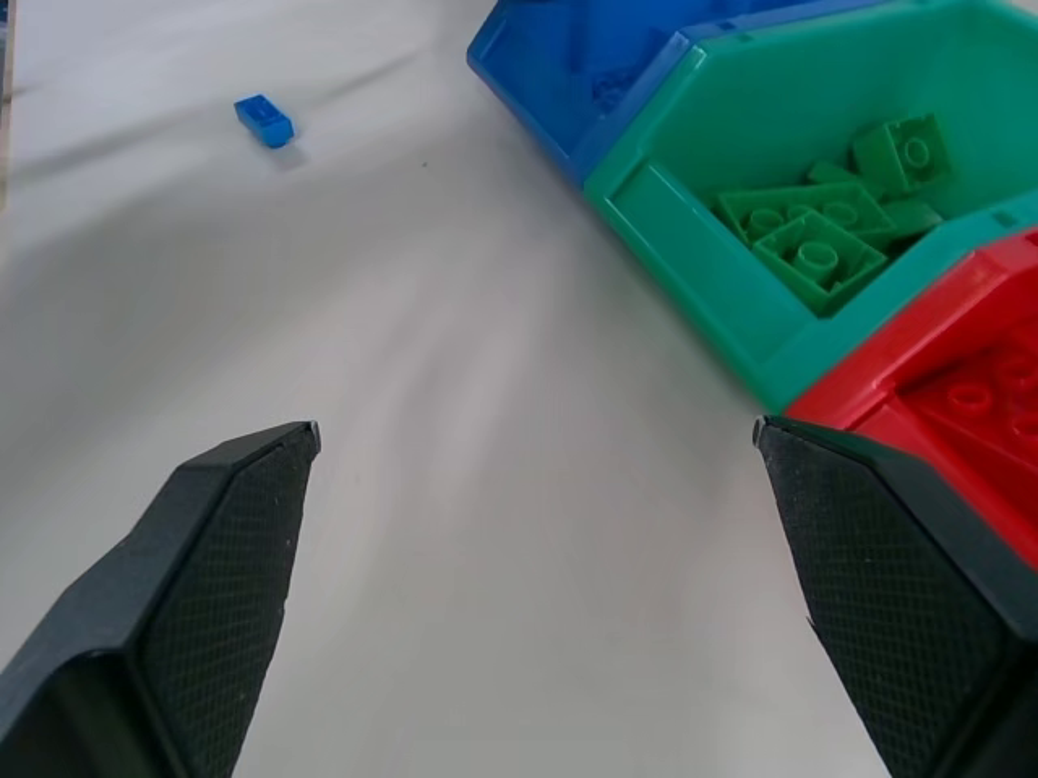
Measuring each object's horizontal distance from the right edge of the image, which is farther, the smaller blue block located at (271, 128) or the green block located at (902, 154)?
The smaller blue block
Which side of the smaller blue block located at (271, 128) would you tap to send it toward the middle of the picture, right or left?
Left
If a second camera were placed far out along the first camera's view direction, facing back at it, which object would it see as more distant, the green block located at (902, 154) or the red block located at (938, 388)?
The red block
To push the green block located at (902, 154) off the nearer of the photo's left and right edges, which side of it do I poke, right or left?
Left
